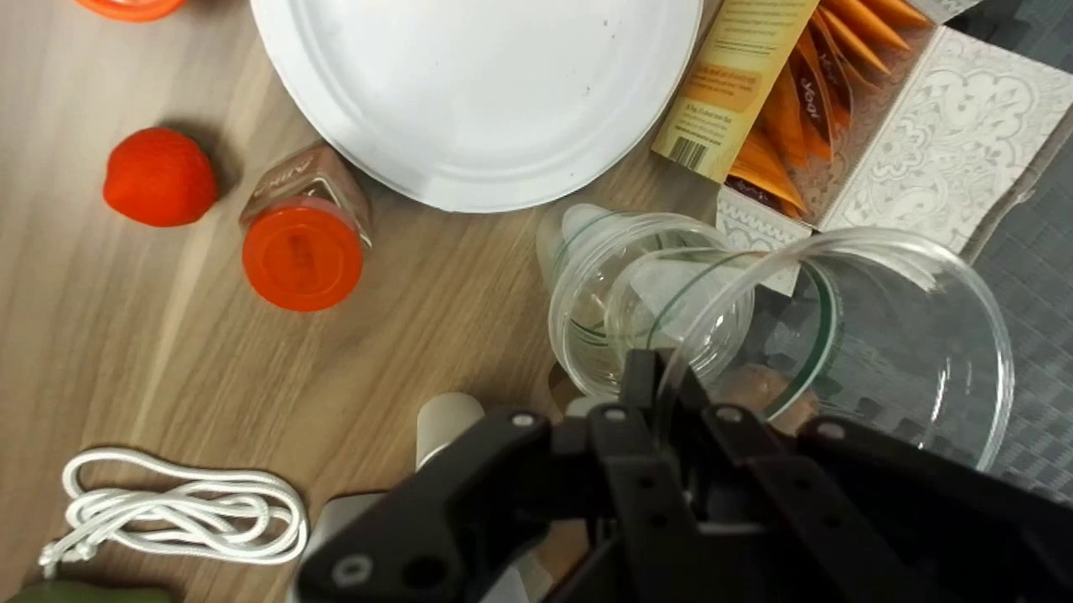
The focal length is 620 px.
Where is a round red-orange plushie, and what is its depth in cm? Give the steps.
Location: (162, 191)
Endpoints: (147, 224), (178, 132)
Size in the image = √((178 - 147)² + (224 - 132)²) = 97 px
Real size ≈ 4.4 cm
Depth = focal length × real size / size in the image = 620 × 4.4 / 97 = 28.1 cm
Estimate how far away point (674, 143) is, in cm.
34.3
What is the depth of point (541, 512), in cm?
12.2
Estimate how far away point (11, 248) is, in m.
0.305
